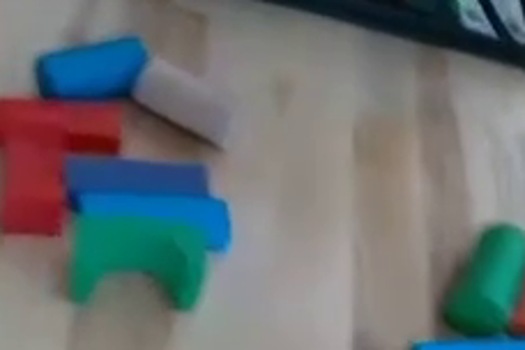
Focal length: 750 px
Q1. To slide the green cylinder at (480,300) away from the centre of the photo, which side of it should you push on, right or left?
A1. left

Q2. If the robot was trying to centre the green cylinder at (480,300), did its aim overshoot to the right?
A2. no

